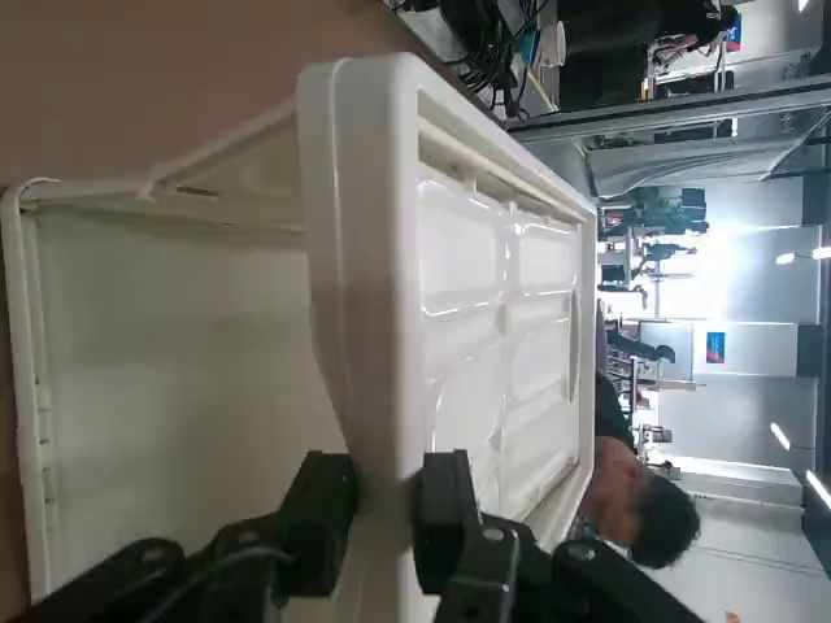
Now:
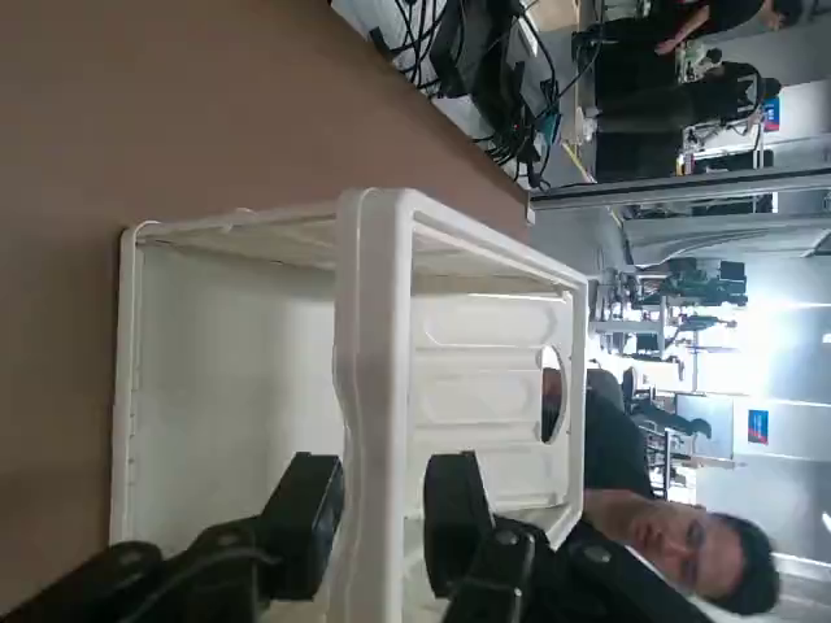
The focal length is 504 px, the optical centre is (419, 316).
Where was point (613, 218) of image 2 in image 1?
[577, 149]
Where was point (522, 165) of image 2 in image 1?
[499, 92]
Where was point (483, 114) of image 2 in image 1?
[455, 33]
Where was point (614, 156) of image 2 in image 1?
[576, 85]
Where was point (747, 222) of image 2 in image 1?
[707, 148]
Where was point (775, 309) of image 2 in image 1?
[733, 234]
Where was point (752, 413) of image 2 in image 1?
[710, 335]
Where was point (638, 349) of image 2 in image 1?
[603, 281]
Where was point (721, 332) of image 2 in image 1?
[682, 260]
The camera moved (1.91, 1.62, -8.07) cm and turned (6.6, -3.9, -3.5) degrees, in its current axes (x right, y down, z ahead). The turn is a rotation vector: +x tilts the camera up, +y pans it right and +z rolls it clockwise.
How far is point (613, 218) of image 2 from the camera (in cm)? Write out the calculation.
Match in image 1: (577, 149)
Lens distortion: small
Without the rotation = (577, 149) rotated by (-6.6, 3.9, 3.5) degrees = (618, 219)
Parallax in x = 618 - 613 = 5 px, too small to triangulate
Depth by eye ≈ 677.8 cm
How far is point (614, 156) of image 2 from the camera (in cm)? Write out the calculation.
Match in image 1: (576, 85)
Lens distortion: small
Without the rotation = (576, 85) rotated by (-6.6, 3.9, 3.5) degrees = (619, 158)
Parallax in x = 619 - 614 = 5 px, too small to triangulate
Depth by eye ≈ 454.4 cm
